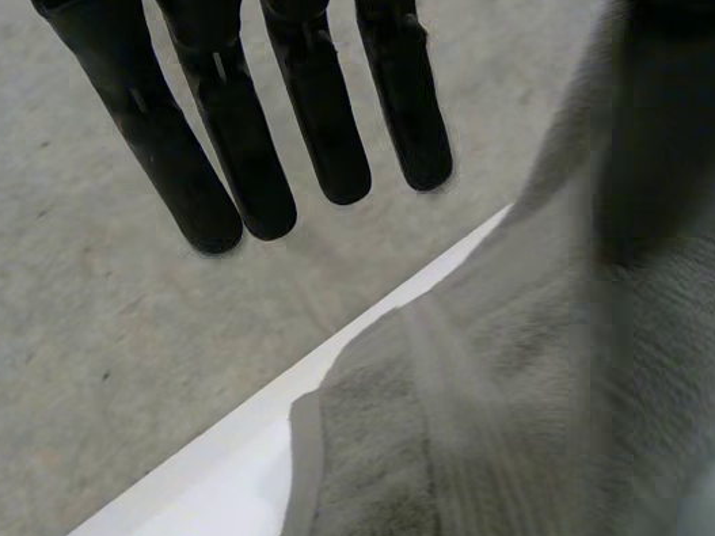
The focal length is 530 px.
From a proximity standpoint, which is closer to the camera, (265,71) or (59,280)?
(59,280)

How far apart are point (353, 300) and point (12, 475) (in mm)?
359

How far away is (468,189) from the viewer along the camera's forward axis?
0.684 meters

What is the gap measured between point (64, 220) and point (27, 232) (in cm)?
3.2

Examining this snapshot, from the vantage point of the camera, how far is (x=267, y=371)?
0.566 metres

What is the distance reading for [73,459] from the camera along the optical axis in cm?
49.4

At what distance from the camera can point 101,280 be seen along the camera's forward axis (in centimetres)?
52.0

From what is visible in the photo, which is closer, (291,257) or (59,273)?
(59,273)

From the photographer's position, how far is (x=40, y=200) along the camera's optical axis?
51.0 centimetres

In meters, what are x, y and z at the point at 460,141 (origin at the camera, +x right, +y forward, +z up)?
(0.135, 0.689, 0.165)

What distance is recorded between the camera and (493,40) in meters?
0.729

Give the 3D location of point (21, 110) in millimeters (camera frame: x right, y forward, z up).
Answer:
(-321, 514, 151)

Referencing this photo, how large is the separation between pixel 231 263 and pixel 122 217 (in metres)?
0.115

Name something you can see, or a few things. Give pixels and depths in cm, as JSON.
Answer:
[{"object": "grey wall", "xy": [63, 342], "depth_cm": 50.3}]

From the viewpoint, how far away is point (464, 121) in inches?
27.34

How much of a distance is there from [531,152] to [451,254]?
0.710 feet

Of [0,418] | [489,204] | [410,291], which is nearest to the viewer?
[0,418]

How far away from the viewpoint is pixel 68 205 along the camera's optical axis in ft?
1.700
